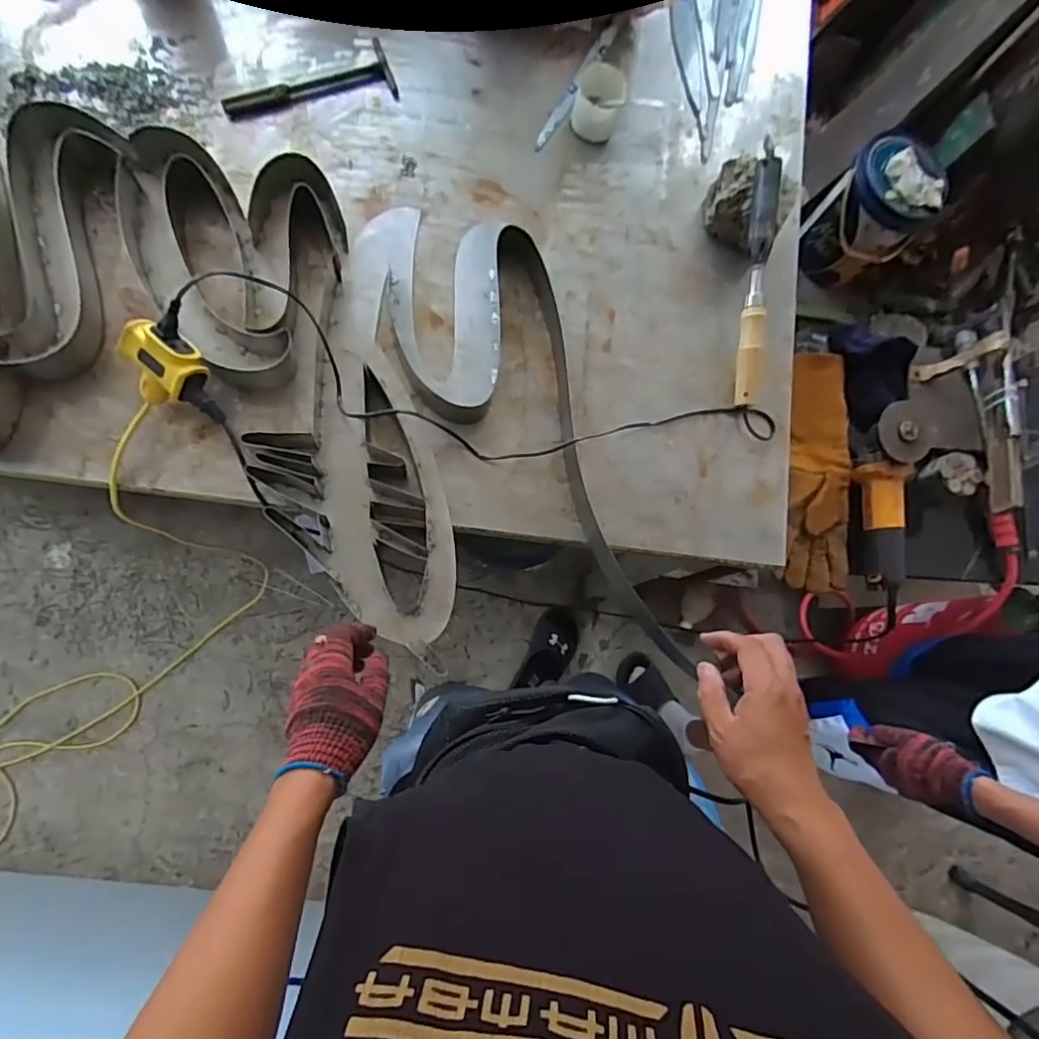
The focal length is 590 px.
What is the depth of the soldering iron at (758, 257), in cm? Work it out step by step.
Edge pixels: (770, 141), (744, 407)
Real span parallel to the image plane ~ 35.0 cm
Span in pixels = sqrt((770 - 744)**2 + (407 - 141)**2) = 267 px
Depth = focal length * real span / span in pixels = 590 * 35.0 / 267 = 77.3 cm
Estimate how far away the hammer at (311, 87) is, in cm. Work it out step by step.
Edge pixels: (228, 119), (385, 55)
Real span parallel to the image plane ~ 22.6 cm
Span in pixels = sqrt((385 - 228)**2 + (119 - 55)**2) = 170 px
Depth = focal length * real span / span in pixels = 590 * 22.6 / 170 = 78.4 cm
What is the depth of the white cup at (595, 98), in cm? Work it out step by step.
Edge pixels: (605, 61), (591, 144)
Real span parallel to the image plane ~ 11.2 cm
Span in pixels = sqrt((605 - 591)**2 + (144 - 61)**2) = 84 px
Depth = focal length * real span / span in pixels = 590 * 11.2 / 84 = 78.7 cm
